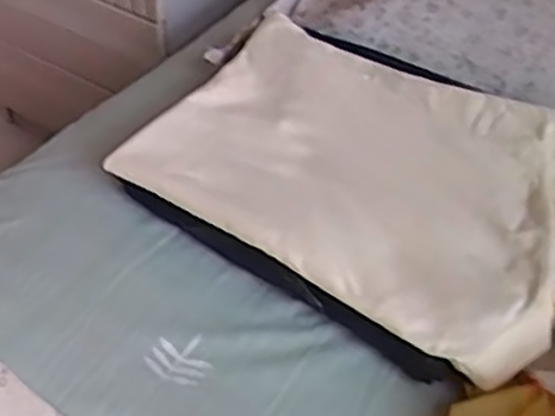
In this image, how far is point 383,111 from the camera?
0.651m

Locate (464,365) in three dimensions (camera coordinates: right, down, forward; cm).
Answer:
(12.3, 10.3, 49.9)

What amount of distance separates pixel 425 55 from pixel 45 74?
70.8 cm

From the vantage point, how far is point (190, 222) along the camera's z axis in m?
0.598

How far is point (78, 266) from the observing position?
0.596 m

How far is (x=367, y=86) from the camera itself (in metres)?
0.669

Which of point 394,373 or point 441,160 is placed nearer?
point 394,373

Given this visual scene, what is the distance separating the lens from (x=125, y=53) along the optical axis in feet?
3.555

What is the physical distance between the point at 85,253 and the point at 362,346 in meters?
0.231

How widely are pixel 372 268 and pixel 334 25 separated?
11.60 inches

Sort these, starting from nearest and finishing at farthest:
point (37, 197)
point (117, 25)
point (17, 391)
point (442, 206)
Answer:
point (17, 391) → point (442, 206) → point (37, 197) → point (117, 25)

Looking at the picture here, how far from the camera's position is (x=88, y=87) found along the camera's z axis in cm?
118.0

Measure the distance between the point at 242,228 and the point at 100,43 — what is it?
25.42 inches

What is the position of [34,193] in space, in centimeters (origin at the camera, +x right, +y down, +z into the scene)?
(-20.7, -1.2, 64.7)

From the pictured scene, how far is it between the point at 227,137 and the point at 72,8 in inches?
22.31

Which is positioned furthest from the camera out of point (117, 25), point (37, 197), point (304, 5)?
point (117, 25)

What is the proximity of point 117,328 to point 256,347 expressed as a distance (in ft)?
0.336

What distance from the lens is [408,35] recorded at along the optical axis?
0.698 meters

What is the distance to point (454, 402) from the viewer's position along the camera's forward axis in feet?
1.682

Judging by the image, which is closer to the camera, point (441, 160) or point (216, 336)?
point (216, 336)

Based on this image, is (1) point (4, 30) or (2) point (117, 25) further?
(1) point (4, 30)

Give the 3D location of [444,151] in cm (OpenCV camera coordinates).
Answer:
(13.6, -4.6, 62.9)

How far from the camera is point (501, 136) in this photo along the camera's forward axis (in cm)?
62.3
